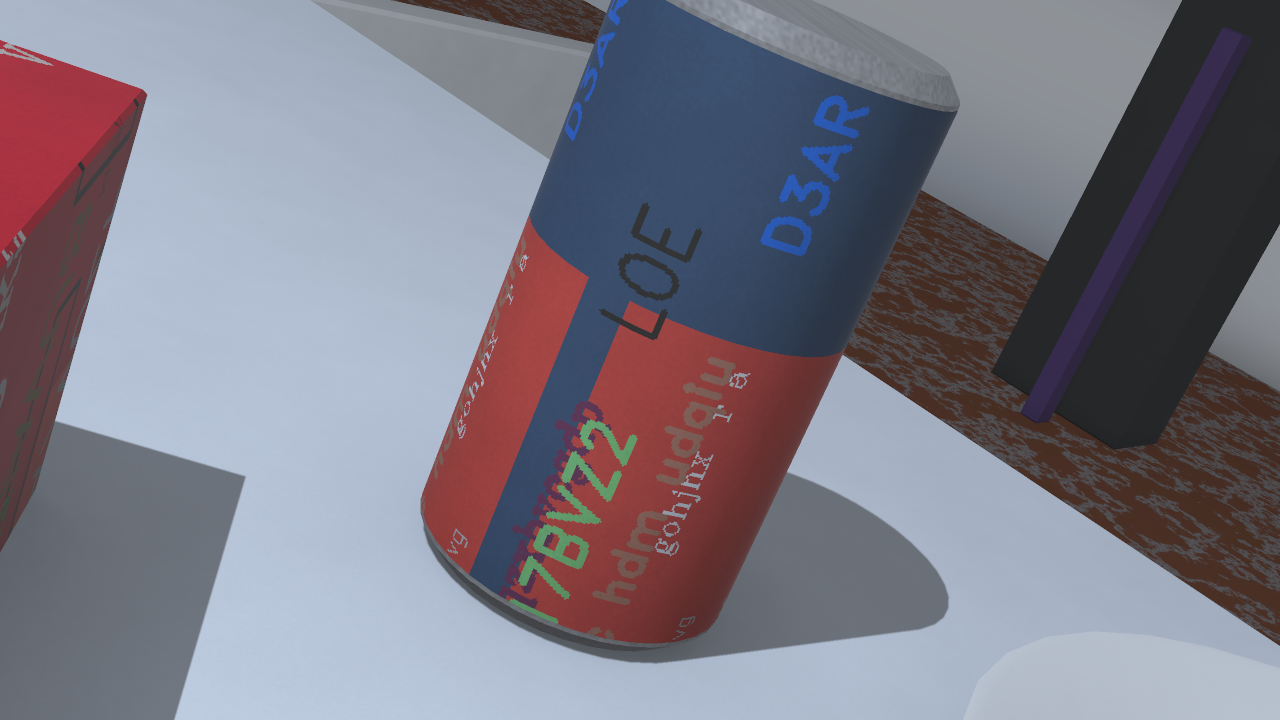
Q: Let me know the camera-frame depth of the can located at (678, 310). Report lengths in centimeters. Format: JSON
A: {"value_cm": 26.2}
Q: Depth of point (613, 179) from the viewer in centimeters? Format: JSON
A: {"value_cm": 26.3}
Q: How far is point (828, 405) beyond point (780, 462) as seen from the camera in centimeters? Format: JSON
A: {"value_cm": 18.7}
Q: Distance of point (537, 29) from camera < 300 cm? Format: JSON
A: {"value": false}
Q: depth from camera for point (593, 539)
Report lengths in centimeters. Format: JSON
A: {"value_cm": 27.8}
